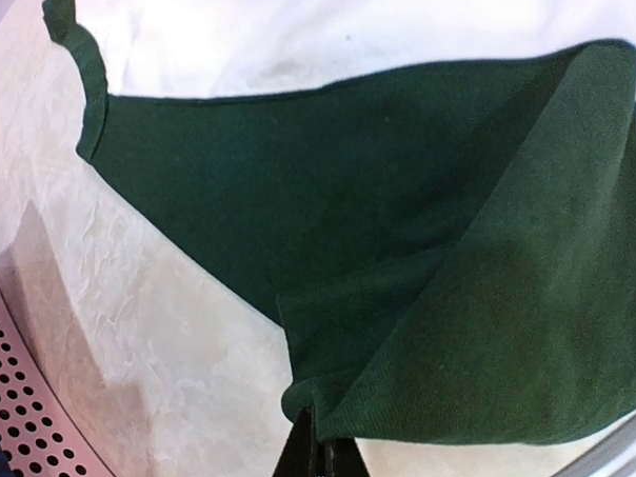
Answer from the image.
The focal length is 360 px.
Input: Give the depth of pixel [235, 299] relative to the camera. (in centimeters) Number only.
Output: 16.9
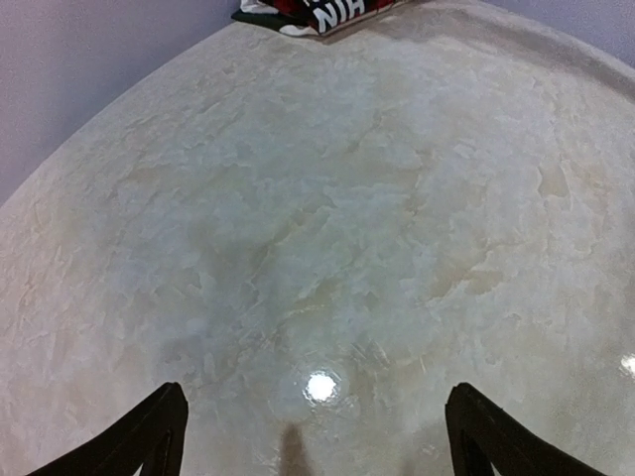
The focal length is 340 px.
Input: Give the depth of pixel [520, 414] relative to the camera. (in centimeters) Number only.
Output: 14.6
